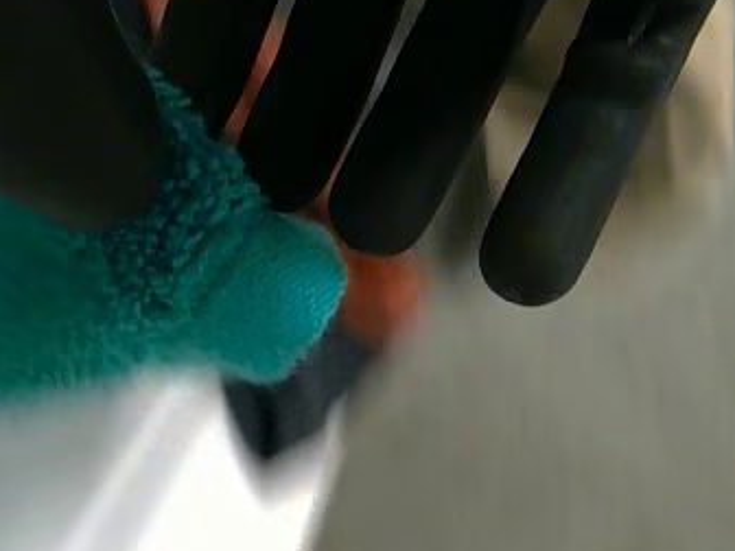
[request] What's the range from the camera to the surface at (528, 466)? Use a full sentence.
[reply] The surface at (528, 466) is at a depth of 35.6 inches.
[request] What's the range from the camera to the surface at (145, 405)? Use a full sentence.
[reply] The surface at (145, 405) is at a depth of 10.9 inches.
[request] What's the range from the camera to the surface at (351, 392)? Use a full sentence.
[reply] The surface at (351, 392) is at a depth of 12.9 inches.
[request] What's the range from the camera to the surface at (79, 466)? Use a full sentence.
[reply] The surface at (79, 466) is at a depth of 9.6 inches.
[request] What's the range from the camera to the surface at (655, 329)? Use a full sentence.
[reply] The surface at (655, 329) is at a depth of 31.4 inches.
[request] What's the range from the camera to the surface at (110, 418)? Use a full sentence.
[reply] The surface at (110, 418) is at a depth of 10.3 inches.
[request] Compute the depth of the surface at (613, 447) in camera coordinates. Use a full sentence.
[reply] The depth of the surface at (613, 447) is 34.2 inches.
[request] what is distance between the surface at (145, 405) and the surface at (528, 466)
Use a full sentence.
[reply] A straight line from the surface at (145, 405) to the surface at (528, 466) would be 27.0 inches long.
